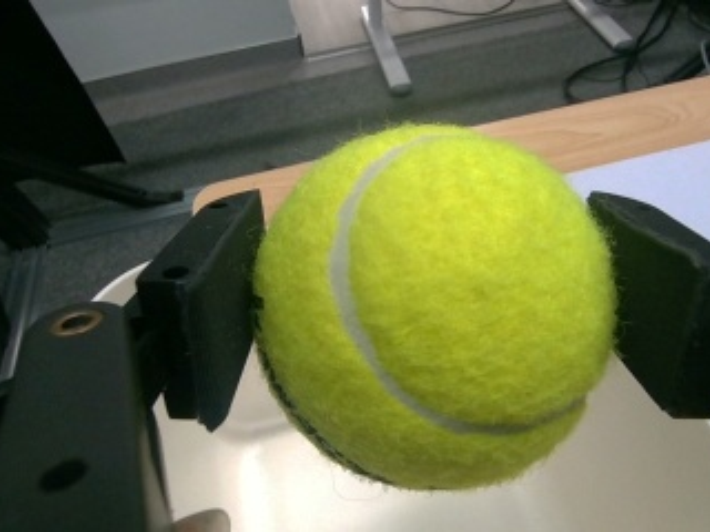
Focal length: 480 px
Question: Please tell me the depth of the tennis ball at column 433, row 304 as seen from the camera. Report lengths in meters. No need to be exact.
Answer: About 0.07 meters from the camera.

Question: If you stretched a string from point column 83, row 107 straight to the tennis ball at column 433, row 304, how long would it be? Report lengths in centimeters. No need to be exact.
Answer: About 127 centimeters.

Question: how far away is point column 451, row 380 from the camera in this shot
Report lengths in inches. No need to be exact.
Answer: 3 inches, roughly.

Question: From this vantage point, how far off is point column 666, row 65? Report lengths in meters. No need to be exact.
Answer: Somewhere near 1.52 meters.

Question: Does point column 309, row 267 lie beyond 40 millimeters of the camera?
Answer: Yes.

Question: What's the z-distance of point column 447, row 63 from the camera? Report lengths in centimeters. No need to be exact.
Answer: Around 161 centimeters.

